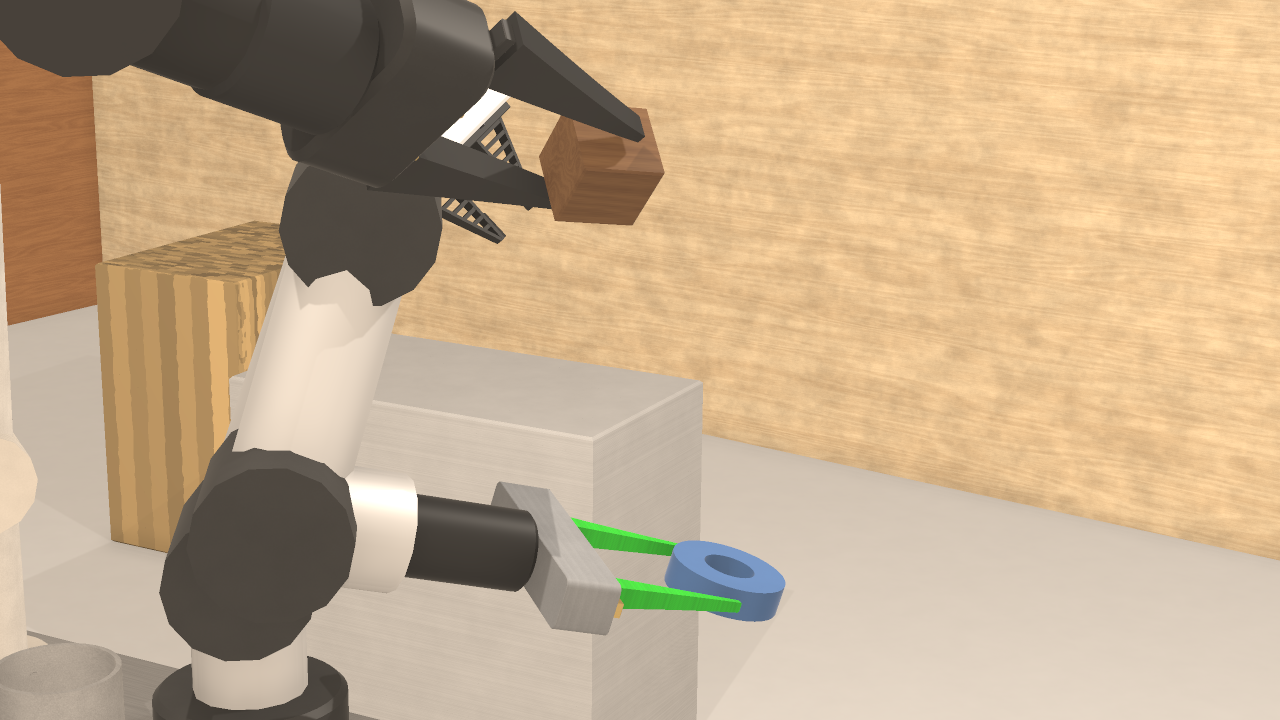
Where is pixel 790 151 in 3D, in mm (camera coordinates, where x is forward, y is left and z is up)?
(4340, -312, 432)

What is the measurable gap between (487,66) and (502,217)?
154.54 inches

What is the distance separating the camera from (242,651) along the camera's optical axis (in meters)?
1.205

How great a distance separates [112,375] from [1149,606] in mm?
1907

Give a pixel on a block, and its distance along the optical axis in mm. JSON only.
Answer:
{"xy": [599, 172], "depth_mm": 1005}

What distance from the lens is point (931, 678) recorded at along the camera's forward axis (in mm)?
3360

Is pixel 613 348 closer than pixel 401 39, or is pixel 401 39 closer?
pixel 401 39

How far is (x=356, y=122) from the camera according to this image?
0.923 metres

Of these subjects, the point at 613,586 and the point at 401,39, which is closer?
the point at 401,39

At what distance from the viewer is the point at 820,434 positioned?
14.574ft

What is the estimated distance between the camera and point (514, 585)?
1.205 metres

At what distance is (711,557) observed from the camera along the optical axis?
4.216 ft

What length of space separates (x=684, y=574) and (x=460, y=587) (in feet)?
5.470

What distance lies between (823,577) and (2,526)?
8.696 ft

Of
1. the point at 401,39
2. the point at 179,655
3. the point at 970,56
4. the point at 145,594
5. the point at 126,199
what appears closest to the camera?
the point at 401,39

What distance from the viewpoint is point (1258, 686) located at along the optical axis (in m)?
3.343

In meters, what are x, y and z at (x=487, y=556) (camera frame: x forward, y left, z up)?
(1.188, 0.086, -0.111)

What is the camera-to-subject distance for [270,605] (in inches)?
44.24
